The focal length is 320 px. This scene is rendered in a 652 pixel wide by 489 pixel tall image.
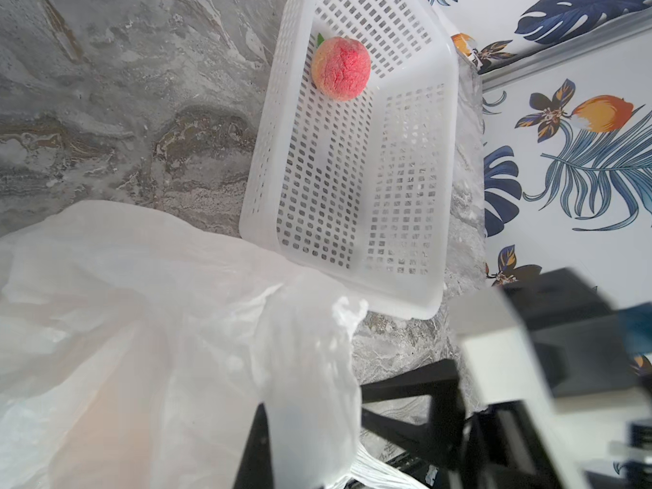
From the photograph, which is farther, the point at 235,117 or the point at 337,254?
the point at 337,254

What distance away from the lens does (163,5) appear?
275mm

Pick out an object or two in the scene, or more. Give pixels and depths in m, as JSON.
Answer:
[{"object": "white perforated basket", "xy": [400, 216], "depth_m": 0.441}]

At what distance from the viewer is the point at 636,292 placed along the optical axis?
68.2 centimetres

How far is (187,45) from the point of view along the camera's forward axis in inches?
11.39

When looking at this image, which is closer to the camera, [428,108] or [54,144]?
[54,144]

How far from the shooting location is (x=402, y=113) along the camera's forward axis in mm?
478

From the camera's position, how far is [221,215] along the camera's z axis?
1.008 ft

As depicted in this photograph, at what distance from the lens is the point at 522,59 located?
839 mm

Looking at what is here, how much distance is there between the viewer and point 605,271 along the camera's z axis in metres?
0.71

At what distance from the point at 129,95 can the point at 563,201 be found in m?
0.84

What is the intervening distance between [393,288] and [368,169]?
165 millimetres

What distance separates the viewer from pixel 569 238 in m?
0.76

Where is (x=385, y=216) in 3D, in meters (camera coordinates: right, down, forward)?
(0.076, -0.036, 0.450)

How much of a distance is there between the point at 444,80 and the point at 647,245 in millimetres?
518

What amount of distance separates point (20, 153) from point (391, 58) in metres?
0.45

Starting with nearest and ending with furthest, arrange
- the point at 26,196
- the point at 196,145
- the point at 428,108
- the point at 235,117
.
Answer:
1. the point at 26,196
2. the point at 196,145
3. the point at 235,117
4. the point at 428,108

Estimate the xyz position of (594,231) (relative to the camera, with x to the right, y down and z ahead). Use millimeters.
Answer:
(529, -25, 732)
